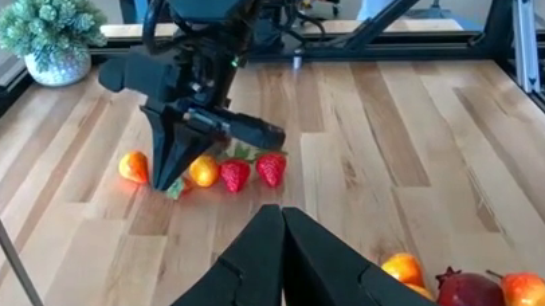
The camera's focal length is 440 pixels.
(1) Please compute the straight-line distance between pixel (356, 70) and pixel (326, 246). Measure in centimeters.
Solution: 64.5cm
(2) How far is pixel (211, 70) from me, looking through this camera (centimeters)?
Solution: 36.6cm
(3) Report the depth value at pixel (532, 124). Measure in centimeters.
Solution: 57.0cm
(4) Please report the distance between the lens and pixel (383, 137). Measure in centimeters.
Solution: 54.7cm
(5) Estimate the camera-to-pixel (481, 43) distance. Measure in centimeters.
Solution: 70.9cm
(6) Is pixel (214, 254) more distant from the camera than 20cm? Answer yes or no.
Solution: Yes
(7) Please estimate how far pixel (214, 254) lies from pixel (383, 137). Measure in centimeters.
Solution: 26.7cm
